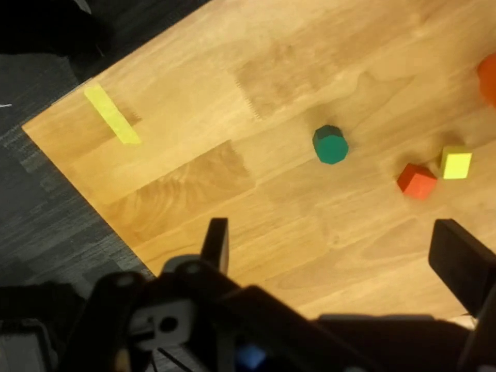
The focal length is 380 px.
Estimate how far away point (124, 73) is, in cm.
45.9
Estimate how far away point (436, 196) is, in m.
0.52
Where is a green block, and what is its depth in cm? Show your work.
Pixel: (331, 149)
Opposite edges: (321, 126), (338, 162)
Apparent span = √((338 - 321)² + (162 - 126)²) = 40 px
Physical span ≈ 5.0 cm
Depth = focal length × physical span / apparent span = 380 × 5.0 / 40 = 47.5 cm
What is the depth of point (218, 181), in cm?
52.3
